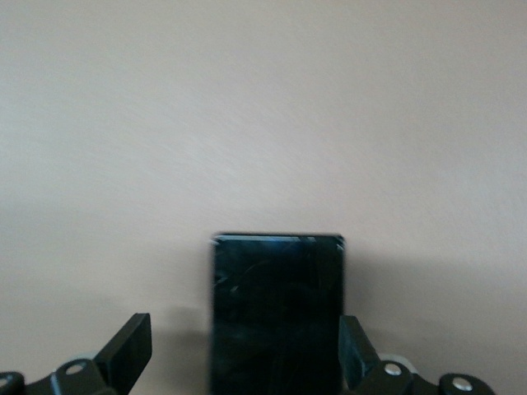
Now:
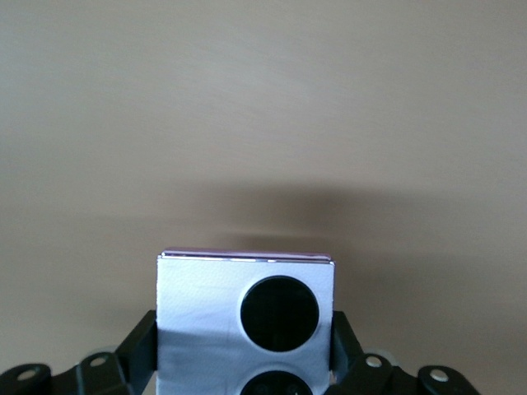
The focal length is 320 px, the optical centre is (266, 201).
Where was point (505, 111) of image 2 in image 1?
[294, 202]
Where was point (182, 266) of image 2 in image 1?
out of view
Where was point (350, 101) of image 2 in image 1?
[129, 187]
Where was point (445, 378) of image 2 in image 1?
on the gripper
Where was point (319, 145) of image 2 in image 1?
[96, 233]
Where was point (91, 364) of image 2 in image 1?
on the gripper
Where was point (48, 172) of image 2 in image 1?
out of view
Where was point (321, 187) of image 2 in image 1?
[98, 282]
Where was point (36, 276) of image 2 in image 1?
out of view
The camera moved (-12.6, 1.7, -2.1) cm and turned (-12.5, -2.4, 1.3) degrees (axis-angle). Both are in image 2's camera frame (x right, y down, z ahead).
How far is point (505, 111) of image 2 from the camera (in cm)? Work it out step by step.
In image 1: (294, 202)
Lens distortion: small
With the camera's turn undone = (294, 202) rotated by (12.5, 2.4, -1.3) degrees = (308, 130)
Shift in x = 308 − 505 = -197 px
Pixels from centre = 308 − 266 = 42 px
Depth = (focal length × move right − pixels from centre × move ahead) ÷ shift = (320 × (-12.6) − 42 × (-2.1)) ÷ (-197) = (-4032 − (-88.2)) ÷ (-197) = -3943.8 ÷ (-197) = 20.0 cm
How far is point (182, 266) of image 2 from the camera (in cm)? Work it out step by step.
In image 1: out of view, so can't triangulate
Depth by eye ≈ 12.9 cm
